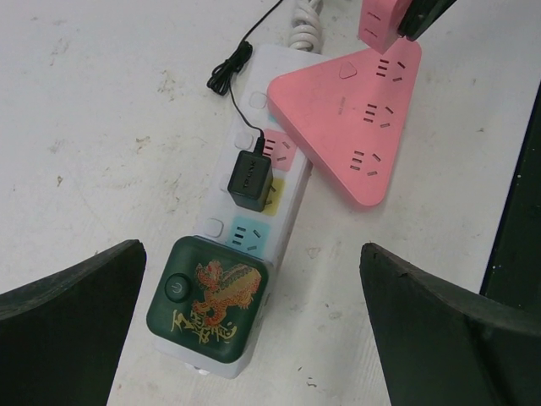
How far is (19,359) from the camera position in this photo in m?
0.073

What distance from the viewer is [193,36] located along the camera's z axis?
15.64 inches

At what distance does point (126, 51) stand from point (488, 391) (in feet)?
1.443

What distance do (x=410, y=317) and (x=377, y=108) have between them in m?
0.233

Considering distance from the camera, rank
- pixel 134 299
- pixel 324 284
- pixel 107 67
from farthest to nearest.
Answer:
pixel 107 67
pixel 324 284
pixel 134 299

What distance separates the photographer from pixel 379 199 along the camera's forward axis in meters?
0.287

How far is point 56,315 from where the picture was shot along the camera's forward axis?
3.37 inches

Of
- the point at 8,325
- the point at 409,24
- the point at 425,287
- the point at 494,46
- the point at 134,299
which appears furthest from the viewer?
the point at 494,46

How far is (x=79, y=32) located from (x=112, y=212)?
21.9 centimetres

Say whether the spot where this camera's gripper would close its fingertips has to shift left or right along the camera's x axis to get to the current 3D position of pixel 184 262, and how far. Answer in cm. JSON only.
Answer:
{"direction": "left", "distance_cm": 3.8}

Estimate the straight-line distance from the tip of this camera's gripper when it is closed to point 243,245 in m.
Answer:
0.168

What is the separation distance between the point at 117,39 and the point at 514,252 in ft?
1.492

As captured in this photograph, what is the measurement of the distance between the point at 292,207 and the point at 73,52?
12.24 inches

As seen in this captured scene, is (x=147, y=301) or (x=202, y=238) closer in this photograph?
(x=202, y=238)

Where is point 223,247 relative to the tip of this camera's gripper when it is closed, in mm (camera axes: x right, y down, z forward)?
(-18, 6, 52)

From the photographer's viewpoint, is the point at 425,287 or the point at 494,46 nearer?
the point at 425,287

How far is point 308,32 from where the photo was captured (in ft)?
1.165

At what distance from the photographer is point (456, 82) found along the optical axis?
358 mm

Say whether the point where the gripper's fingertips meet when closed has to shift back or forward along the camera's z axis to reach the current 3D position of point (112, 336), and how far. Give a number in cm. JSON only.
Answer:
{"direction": "back", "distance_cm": 3.1}

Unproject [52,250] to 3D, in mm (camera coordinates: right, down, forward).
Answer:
(-220, 48, 363)

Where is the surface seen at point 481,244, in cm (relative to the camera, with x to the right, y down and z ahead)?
(18.7, 3.7, 32.5)

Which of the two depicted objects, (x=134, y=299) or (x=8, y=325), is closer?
(x=8, y=325)

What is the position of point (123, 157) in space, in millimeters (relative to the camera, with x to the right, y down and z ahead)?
(-152, -47, 376)

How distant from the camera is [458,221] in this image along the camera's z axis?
0.331 m

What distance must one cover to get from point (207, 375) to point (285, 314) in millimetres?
89

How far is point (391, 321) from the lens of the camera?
0.368 feet

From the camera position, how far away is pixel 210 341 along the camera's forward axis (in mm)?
188
